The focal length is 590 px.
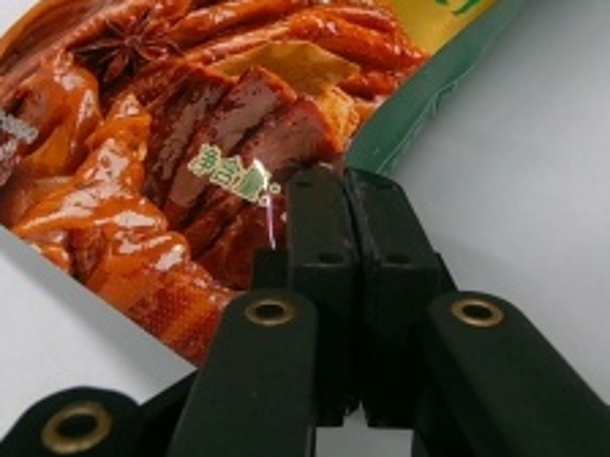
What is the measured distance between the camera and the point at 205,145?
123 millimetres

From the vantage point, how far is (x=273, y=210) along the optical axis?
0.110 metres

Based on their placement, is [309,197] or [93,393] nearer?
[93,393]

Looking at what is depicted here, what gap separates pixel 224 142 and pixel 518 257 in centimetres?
7.4

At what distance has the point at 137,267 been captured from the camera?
0.366 feet

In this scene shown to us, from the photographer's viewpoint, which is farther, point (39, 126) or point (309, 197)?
point (39, 126)

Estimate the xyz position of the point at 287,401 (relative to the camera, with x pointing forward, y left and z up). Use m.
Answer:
(0.058, 0.002, -0.017)

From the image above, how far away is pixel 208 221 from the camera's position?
0.115 m

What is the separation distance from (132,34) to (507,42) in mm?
104

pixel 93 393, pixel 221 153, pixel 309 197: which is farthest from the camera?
pixel 221 153

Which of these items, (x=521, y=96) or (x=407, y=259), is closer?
(x=407, y=259)

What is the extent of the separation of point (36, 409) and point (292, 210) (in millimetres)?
46

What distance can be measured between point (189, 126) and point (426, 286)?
2.76 inches

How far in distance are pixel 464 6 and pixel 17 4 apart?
14.8cm

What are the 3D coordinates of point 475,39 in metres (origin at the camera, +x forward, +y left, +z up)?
(0.142, -0.041, 0.046)

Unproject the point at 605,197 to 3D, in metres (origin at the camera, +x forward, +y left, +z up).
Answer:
(0.145, -0.073, 0.008)

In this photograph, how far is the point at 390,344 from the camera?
0.262 feet

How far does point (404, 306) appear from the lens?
79 mm

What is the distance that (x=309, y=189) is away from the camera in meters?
0.099

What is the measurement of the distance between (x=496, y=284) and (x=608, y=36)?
0.267 ft

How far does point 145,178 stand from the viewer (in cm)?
12.6

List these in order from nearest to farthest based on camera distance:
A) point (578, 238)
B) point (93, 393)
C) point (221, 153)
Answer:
point (93, 393), point (221, 153), point (578, 238)

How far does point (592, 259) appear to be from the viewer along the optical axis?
0.139 m
